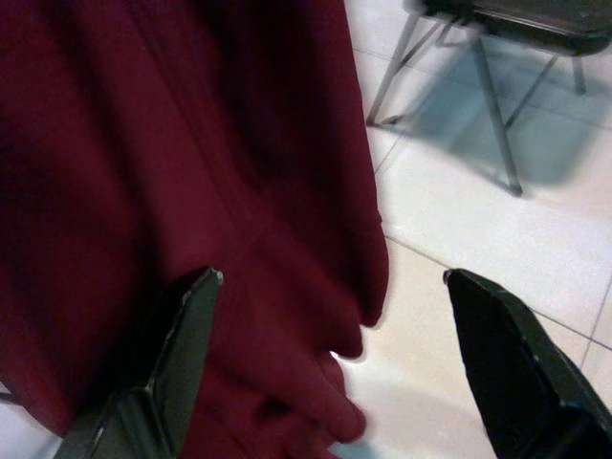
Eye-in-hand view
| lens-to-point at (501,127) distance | 82.1 centimetres. |
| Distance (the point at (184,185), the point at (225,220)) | 2.3 centimetres. |
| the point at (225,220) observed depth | 11.5 centimetres. |
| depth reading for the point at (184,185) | 9.5 centimetres. |
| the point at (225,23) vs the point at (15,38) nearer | The point at (15,38). |
